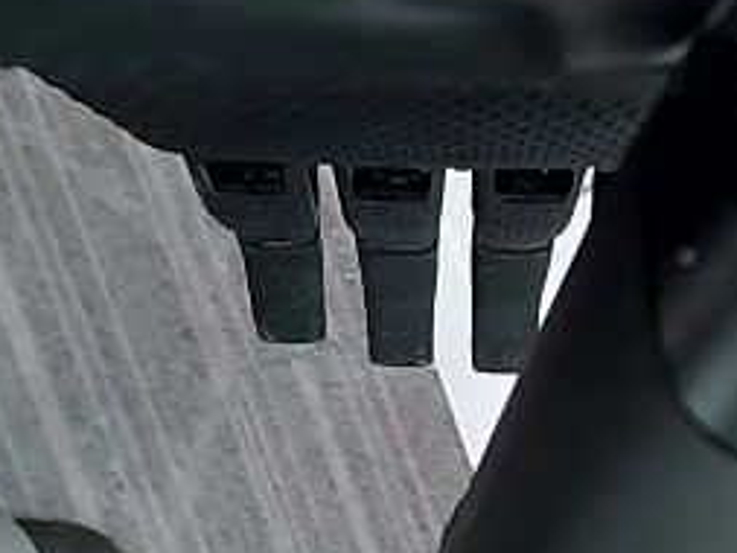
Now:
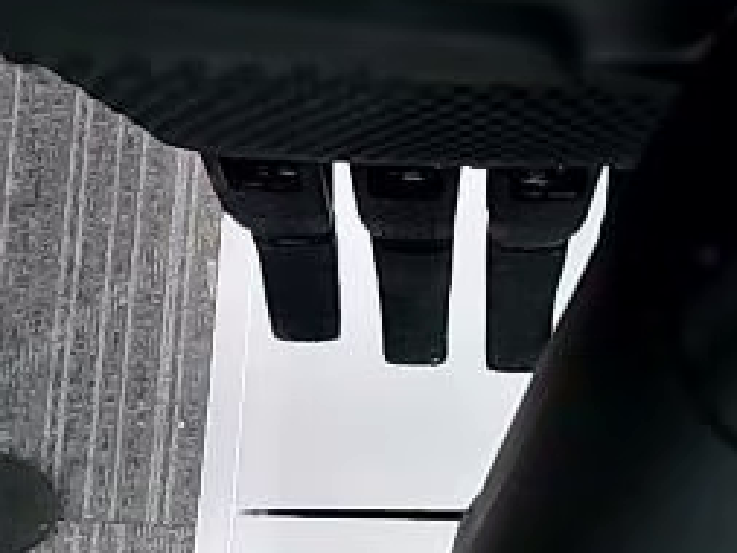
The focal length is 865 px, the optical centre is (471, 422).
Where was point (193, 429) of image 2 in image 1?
hidden
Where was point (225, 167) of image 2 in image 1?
on the gripper
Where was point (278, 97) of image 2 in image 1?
on the gripper
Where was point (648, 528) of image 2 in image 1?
on the gripper
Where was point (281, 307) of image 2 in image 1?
on the gripper
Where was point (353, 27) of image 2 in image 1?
on the gripper
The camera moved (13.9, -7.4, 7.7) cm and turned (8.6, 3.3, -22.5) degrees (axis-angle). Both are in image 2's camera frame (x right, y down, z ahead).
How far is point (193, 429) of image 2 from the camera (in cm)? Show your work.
Match in image 1: hidden, so can't triangulate
Estimated depth ≈ 63.8 cm
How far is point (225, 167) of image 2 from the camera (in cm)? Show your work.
Match in image 1: it moves with the camera, so can't triangulate
Estimated depth ≈ 11.1 cm
